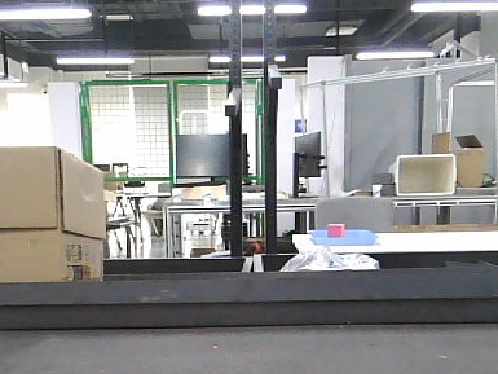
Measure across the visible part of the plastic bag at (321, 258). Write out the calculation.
Actual size: about 22.0 cm
Opposite edges: (290, 259), (371, 257)
Size in the image = sqrt((371 - 290)^2 + (259 - 257)^2) = 81 px
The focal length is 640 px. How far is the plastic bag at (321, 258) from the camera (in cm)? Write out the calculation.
Distance = focal length * actual size / size in the image = 640 * 22.0 / 81 = 173.8 cm
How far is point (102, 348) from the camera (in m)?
0.898
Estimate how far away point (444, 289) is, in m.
0.952
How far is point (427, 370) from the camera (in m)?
0.759
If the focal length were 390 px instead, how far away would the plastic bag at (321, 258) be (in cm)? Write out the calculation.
Distance = focal length * actual size / size in the image = 390 * 22.0 / 81 = 105.9 cm
